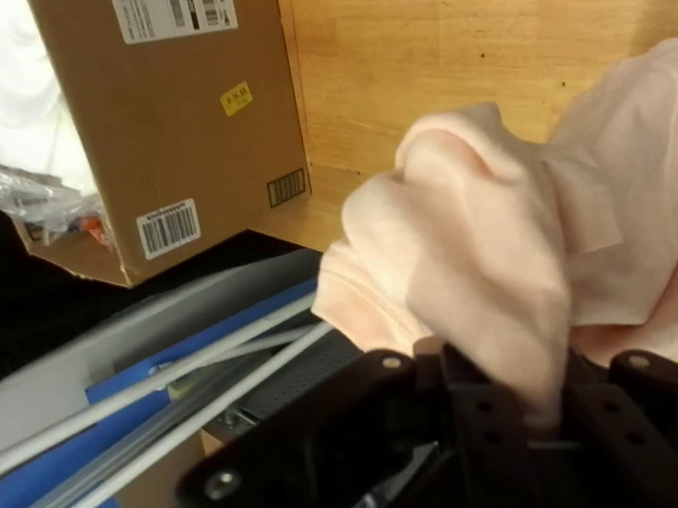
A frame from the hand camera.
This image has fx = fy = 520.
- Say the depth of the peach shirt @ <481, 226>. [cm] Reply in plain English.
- Roughly 13.6 cm from the viewpoint.
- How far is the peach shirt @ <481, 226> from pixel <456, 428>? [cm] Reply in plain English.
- Roughly 6.2 cm.
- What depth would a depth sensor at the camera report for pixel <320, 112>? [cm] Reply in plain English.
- It's about 73.2 cm away.
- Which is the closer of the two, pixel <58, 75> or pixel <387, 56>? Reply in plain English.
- Pixel <58, 75>, I think.
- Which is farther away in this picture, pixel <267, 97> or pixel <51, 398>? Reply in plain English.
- Pixel <51, 398> lies farther out.
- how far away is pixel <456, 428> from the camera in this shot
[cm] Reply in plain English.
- I'd say 9.1 cm.
